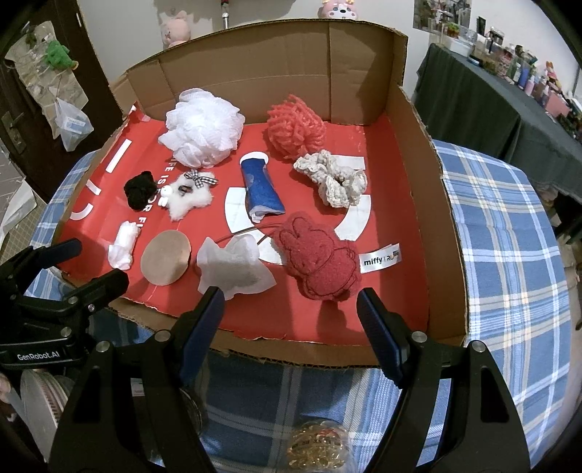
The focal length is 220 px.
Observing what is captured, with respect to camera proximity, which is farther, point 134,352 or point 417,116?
point 417,116

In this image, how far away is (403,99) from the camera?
0.528 ft

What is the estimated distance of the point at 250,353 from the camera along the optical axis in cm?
10.6

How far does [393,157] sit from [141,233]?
0.271 metres

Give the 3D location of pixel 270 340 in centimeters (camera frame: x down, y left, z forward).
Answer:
(7.0, 1.2, 13.4)

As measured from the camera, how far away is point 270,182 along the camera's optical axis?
20.2 centimetres

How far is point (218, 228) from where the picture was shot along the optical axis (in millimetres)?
194

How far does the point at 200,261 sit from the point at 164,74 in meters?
0.253

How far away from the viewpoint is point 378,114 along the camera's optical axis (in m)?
0.233

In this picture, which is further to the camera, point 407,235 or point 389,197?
point 389,197

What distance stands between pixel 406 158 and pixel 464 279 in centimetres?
12.4

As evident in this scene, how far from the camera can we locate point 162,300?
15.8cm

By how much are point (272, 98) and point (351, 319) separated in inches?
9.93

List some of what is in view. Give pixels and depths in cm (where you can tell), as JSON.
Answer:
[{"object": "white cotton wad", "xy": [123, 245], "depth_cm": 17.8}, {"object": "open cardboard box", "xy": [451, 254], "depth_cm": 9.5}, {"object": "red bunny plush", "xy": [320, 262], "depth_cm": 13.8}, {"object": "white tissue", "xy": [234, 267], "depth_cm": 15.8}, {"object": "blue plaid tablecloth", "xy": [509, 254]}, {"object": "round tan puff", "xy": [166, 257], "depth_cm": 17.4}]

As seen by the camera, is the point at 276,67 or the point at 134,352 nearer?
the point at 134,352

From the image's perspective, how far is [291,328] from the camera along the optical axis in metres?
0.146

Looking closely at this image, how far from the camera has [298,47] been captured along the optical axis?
17.9 cm

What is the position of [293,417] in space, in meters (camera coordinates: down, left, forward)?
(0.128, -0.003, 0.115)
